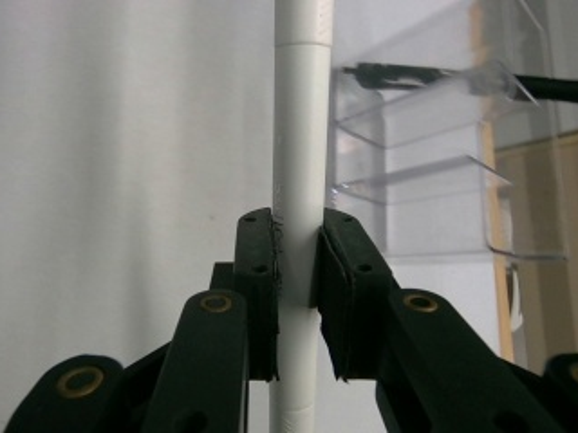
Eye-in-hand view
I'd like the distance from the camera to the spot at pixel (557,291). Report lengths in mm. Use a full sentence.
Relative to the camera, the spot at pixel (557,291) sits at a depth of 1303 millimetres.
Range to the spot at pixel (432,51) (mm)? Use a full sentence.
From where the picture was taken, the spot at pixel (432,51) is about 206 millimetres away.
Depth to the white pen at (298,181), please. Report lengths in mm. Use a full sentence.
Seen from the camera, the white pen at (298,181) lies at a depth of 76 millimetres.
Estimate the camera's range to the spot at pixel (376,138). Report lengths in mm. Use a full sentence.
The picture puts the spot at pixel (376,138) at a depth of 226 millimetres.
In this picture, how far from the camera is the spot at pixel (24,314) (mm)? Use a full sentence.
The distance between the lens and the spot at pixel (24,314) is 122 millimetres.
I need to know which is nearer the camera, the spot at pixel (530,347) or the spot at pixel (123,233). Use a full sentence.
Out of the spot at pixel (530,347) and the spot at pixel (123,233), closest to the camera is the spot at pixel (123,233).
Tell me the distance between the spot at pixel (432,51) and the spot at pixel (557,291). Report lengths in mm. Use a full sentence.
From the spot at pixel (432,51) to the spot at pixel (557,291) it is 1382 millimetres.
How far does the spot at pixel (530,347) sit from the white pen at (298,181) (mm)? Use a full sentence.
The actual distance between the white pen at (298,181) and the spot at pixel (530,347) is close to 1561 millimetres.
